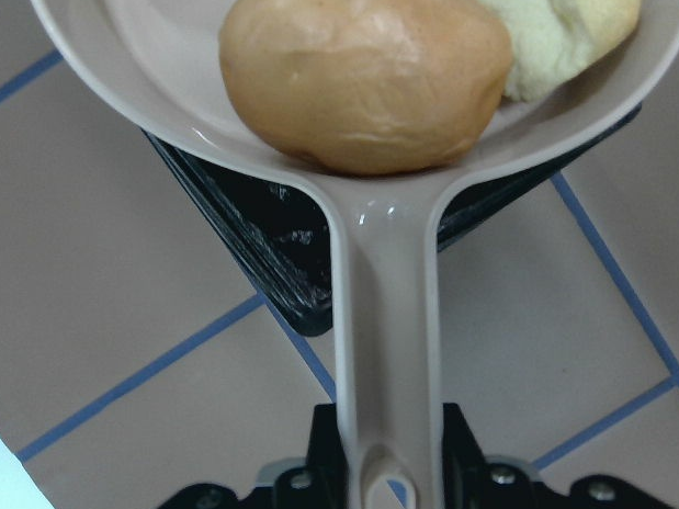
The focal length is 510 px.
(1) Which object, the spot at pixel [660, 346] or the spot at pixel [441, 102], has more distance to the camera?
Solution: the spot at pixel [660, 346]
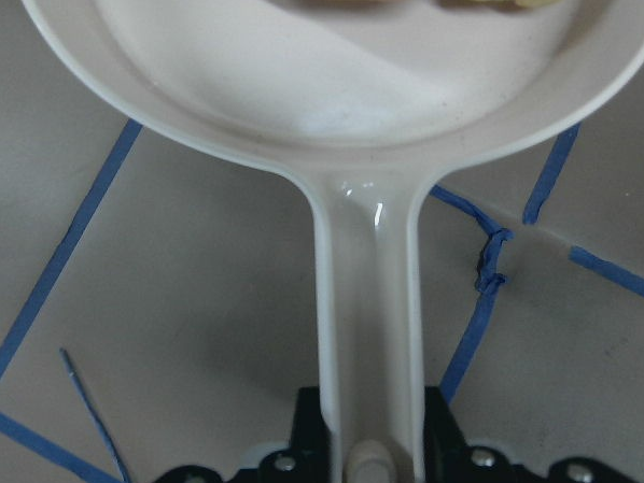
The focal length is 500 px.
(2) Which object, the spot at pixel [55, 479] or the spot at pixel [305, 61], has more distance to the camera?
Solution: the spot at pixel [55, 479]
